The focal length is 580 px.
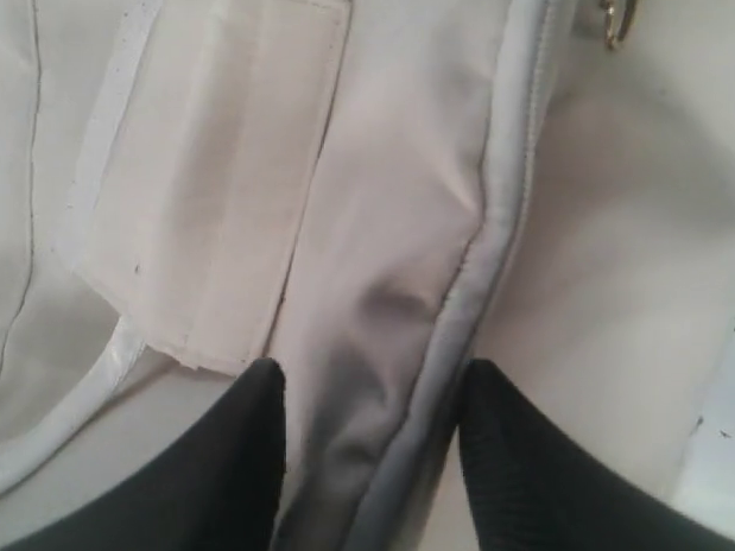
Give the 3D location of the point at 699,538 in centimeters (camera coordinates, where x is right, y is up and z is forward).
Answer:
(3.5, -2.8, 6.4)

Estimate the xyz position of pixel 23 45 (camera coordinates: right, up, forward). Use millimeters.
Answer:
(-125, 83, 210)

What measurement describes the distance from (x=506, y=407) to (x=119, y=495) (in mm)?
58

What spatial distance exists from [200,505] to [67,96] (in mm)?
197

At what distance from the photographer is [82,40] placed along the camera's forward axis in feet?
0.687

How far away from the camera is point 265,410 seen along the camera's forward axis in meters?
0.098

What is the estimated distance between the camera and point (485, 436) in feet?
0.322

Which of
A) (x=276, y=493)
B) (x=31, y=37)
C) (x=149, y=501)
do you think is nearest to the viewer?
(x=149, y=501)

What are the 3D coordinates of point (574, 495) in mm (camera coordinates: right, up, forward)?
(25, -27, 73)

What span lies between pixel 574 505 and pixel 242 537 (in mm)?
47

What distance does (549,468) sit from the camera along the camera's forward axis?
0.262 ft

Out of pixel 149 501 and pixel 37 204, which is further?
pixel 37 204

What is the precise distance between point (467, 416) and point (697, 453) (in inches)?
5.92

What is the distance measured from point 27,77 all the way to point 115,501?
7.85 inches

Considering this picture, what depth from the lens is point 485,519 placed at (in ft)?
0.328

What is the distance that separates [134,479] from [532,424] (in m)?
0.057

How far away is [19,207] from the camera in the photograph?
233 mm

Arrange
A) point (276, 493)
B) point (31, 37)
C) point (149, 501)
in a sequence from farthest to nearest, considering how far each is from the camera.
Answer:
point (31, 37)
point (276, 493)
point (149, 501)

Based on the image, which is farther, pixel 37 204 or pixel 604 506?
pixel 37 204

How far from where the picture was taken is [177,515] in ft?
0.221

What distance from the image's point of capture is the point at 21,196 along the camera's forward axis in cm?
23.1

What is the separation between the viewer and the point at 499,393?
0.101 meters
